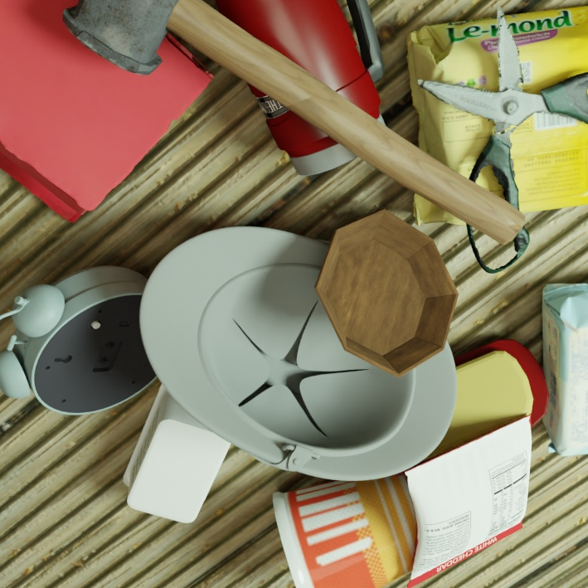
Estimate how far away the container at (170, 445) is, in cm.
69.7
